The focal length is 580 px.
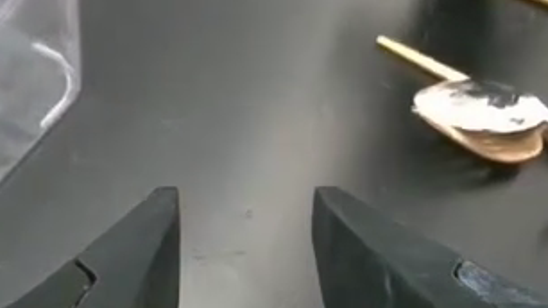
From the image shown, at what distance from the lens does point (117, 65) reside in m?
0.28

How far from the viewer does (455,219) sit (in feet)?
0.85

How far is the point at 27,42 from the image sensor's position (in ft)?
0.93

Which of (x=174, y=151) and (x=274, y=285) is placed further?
(x=174, y=151)

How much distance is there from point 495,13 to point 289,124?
0.15m

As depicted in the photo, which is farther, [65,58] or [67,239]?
[65,58]

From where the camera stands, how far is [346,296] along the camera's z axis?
0.304 feet

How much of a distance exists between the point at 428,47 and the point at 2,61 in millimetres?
221

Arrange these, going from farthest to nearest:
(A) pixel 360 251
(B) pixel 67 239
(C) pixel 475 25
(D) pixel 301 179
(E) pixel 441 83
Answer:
(C) pixel 475 25, (E) pixel 441 83, (D) pixel 301 179, (B) pixel 67 239, (A) pixel 360 251

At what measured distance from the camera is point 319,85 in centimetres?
29.3

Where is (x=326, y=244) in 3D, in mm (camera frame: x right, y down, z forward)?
(8, 15, 101)

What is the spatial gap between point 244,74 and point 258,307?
0.12 meters

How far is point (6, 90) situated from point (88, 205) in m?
0.08

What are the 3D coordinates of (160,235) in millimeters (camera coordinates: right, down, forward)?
(-16, 12, 82)

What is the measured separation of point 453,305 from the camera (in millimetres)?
68

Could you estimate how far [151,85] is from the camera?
0.28m

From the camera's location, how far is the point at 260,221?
9.71 inches
